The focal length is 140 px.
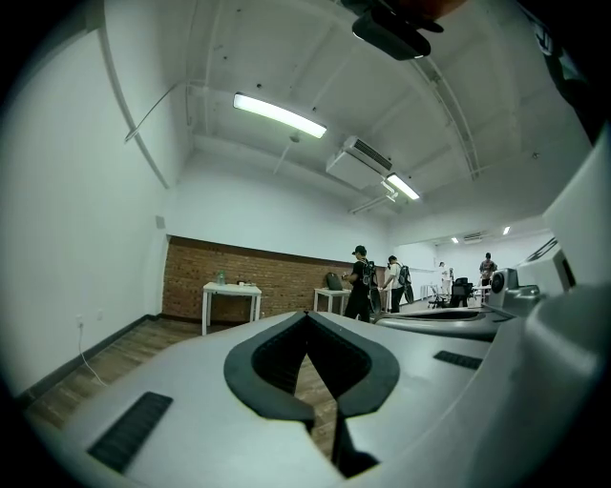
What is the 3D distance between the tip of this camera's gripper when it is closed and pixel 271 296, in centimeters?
281.7

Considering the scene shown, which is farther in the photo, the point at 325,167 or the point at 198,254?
the point at 325,167

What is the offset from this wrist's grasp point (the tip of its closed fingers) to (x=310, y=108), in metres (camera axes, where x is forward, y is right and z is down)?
(1.623, 0.097, -2.114)

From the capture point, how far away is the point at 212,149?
2.240 meters

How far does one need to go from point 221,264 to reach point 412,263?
5782mm

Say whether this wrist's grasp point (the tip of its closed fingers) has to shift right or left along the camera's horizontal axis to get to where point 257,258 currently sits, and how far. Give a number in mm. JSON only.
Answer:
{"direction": "left", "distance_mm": 887}

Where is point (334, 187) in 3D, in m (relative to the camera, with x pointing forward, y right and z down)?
(3.331, 0.742, -1.348)

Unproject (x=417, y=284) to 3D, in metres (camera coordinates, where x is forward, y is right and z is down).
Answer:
(4.618, 4.370, 1.608)

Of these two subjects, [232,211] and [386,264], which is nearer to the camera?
[232,211]

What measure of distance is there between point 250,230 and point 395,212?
4176 mm

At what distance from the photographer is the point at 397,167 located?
266.3 cm

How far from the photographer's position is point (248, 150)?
7.673ft

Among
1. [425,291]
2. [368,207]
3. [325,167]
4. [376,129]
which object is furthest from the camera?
[425,291]

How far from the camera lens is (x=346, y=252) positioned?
348.7cm

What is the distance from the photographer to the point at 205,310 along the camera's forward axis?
1685 millimetres

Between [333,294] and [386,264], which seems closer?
[333,294]

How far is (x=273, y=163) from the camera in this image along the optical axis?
8.831ft

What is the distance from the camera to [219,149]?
225.6 centimetres

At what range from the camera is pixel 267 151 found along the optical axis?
239.4cm

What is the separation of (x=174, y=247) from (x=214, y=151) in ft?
6.428

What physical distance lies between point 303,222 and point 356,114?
2.209 metres

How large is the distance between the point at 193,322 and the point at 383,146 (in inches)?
186.17

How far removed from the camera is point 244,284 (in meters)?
2.377

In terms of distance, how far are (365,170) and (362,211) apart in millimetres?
1678

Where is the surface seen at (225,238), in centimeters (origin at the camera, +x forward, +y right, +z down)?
(232.0, -134.4, -7.1)

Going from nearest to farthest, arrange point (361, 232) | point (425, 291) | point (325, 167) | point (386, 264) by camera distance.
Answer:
point (325, 167), point (361, 232), point (386, 264), point (425, 291)

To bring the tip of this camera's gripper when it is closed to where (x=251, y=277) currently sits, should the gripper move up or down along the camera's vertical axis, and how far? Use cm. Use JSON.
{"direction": "down", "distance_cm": 59.7}
